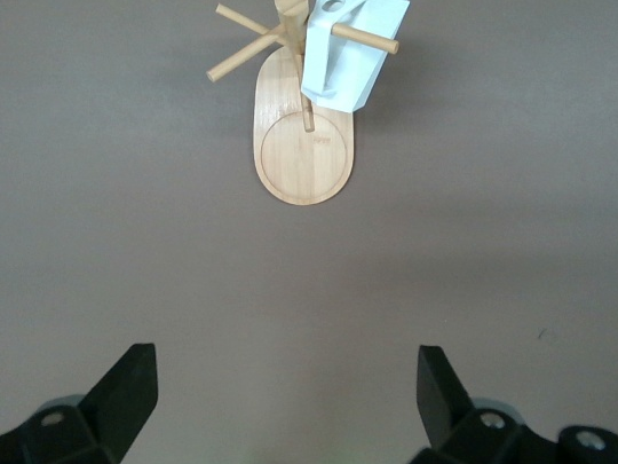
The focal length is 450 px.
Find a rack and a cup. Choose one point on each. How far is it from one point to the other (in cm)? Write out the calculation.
Rack: at (302, 154), depth ≈ 61.0 cm
Cup: at (346, 55), depth ≈ 37.3 cm
Gap in the image plane ≈ 7.1 cm
Depth gap = 61.0 - 37.3 = 23.7 cm
Straight-line distance = sqrt(gap in the image plane^2 + depth gap^2) = sqrt(7.1^2 + 23.7^2) = 24.7 cm
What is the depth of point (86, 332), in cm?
65.9
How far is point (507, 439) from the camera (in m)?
0.098
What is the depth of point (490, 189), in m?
0.625
